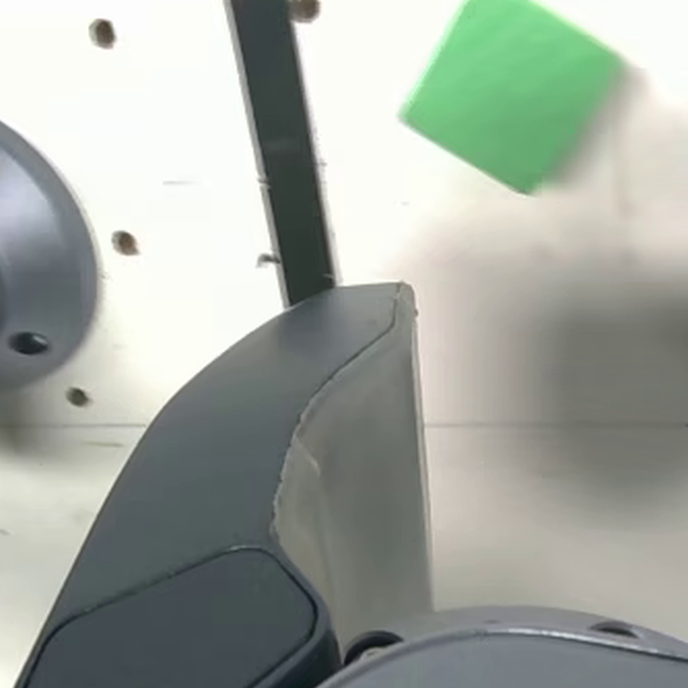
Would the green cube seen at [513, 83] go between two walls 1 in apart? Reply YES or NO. NO.
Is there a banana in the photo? No, there isn't one.
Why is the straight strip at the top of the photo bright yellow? The strip isn't yellow; it is a dark grey or black colour.
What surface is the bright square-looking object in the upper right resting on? It is resting on a pale, whitish surface.
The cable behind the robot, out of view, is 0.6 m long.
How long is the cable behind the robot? The cable behind the robot is 0.6 m long.
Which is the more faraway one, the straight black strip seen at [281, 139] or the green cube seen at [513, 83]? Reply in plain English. The straight black strip lies farther out.
